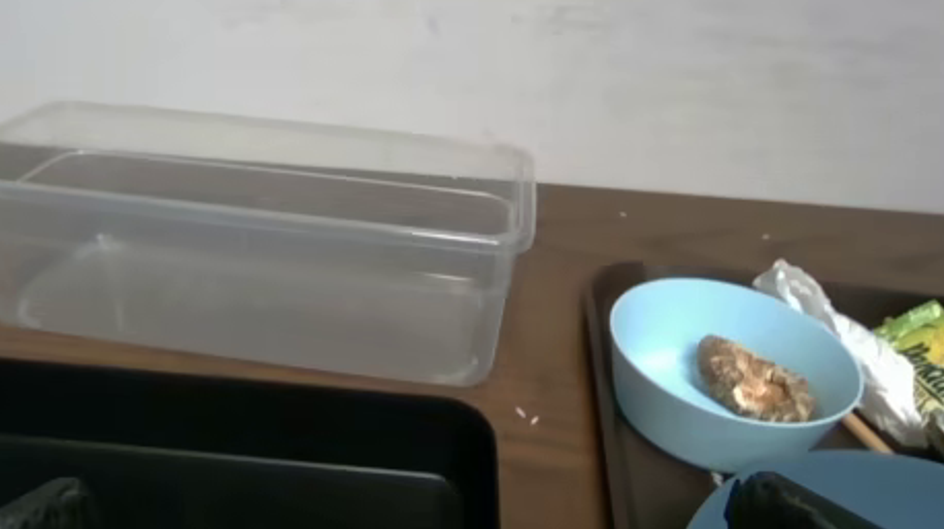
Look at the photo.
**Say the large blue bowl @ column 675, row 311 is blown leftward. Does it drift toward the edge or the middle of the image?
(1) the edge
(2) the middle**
2

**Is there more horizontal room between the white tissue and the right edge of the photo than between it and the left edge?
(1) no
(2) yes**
1

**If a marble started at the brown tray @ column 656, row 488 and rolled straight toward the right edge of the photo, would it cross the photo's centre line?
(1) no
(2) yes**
1

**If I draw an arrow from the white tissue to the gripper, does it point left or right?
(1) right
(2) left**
2

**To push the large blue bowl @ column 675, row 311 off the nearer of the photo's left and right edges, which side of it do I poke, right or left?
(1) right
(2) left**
2

